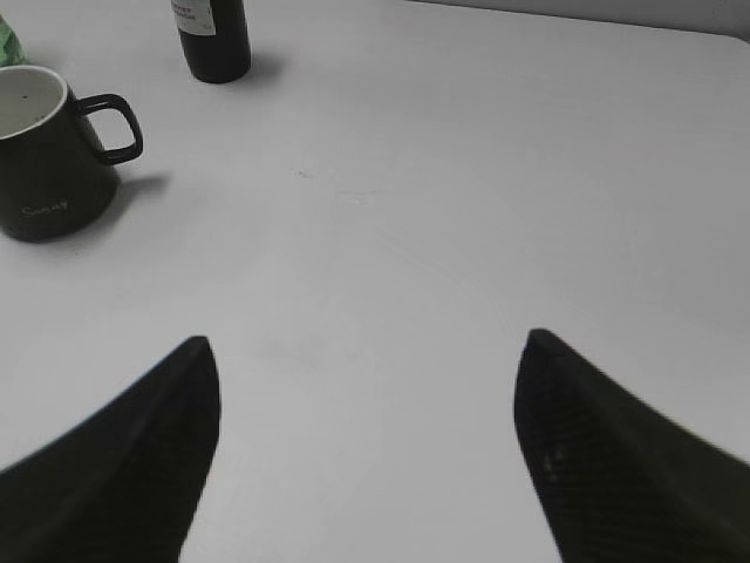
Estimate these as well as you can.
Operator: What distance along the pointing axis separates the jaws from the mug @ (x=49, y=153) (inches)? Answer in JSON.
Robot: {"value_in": 10.3}
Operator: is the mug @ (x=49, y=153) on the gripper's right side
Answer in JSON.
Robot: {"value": false}
